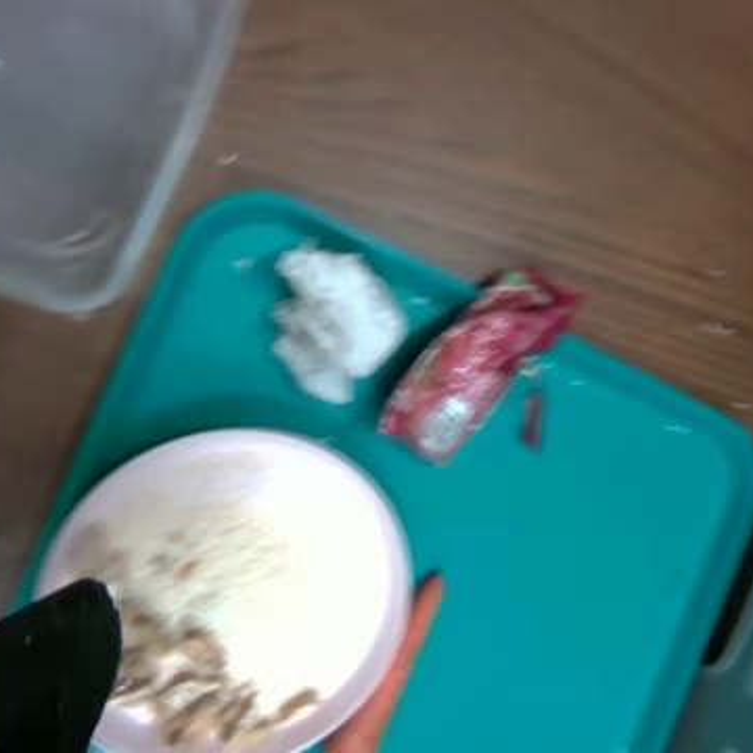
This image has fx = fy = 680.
Operator: With x increasing rightward, is the step dx from the image centre to the teal tray @ (582, 534) positive?
Robot: Yes
Operator: If the goal is to get the teal tray @ (582, 534) nearer the photo's vertical midline, should I tap its right or left side?
Robot: Right
